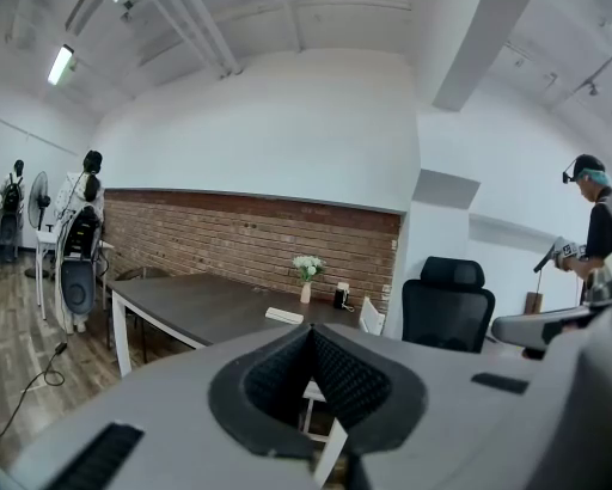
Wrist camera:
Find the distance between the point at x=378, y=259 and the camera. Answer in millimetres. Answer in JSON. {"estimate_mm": 1181}
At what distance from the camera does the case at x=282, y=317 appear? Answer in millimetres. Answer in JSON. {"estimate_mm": 770}
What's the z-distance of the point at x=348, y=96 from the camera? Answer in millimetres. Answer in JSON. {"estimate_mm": 1134}
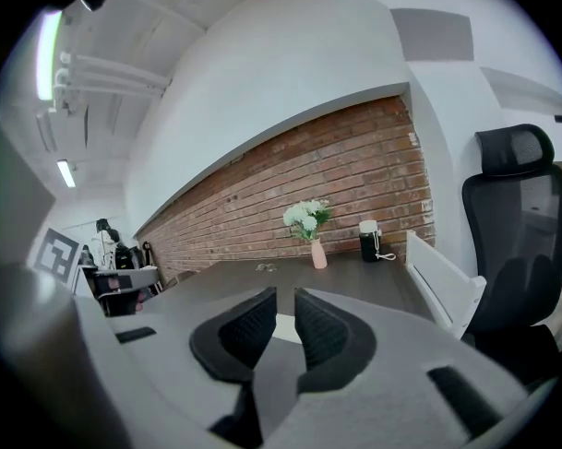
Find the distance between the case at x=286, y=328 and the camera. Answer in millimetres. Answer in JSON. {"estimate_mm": 282}
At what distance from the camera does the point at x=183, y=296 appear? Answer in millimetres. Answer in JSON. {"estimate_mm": 597}
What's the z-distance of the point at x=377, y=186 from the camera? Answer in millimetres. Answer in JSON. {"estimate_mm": 533}
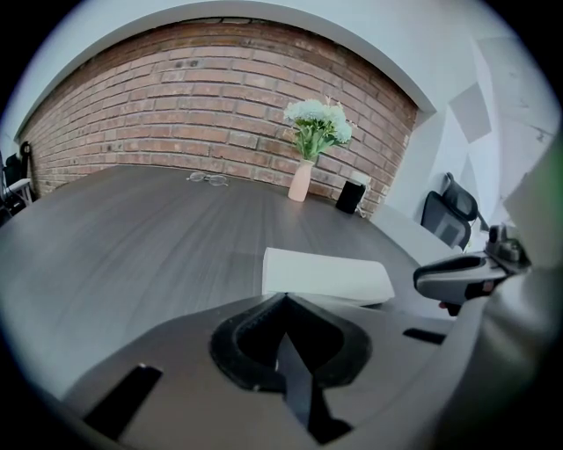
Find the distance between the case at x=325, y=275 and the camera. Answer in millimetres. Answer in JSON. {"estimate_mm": 130}
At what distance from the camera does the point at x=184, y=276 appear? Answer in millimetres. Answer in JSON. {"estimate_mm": 111}
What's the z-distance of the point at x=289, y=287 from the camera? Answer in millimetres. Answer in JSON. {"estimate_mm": 118}
